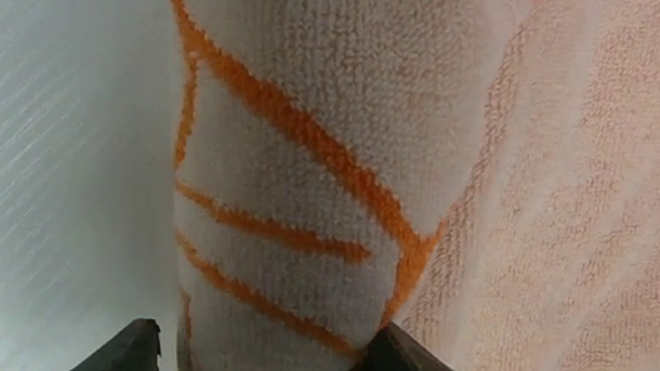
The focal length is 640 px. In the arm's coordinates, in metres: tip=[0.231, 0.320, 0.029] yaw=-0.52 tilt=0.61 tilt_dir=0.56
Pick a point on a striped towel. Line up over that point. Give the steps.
Striped towel: pixel (539, 137)
Where the gripper would land: (259, 329)
Gap right in the image: about 0.072 m
Gap up in the image: about 0.041 m
Image right, in the arm's axes = (cos(yaw), sin(yaw)) = (cos(-0.52), sin(-0.52)) = (0.868, -0.497)
Image up, in the arm's axes = (-sin(yaw), cos(yaw)) = (0.497, 0.868)
Move = gap right * image right + gap up * image up = 0.072 * (0.868, -0.497) + 0.041 * (0.497, 0.868) = (0.083, 0.000) m
Target = tip + move = (0.231, 0.320) + (0.083, 0.000) = (0.314, 0.320) m
Length of the move = sqrt(0.083^2 + 0.000^2) = 0.083 m
Lined up already (within 0.02 m)? 0.083 >= 0.02, so no
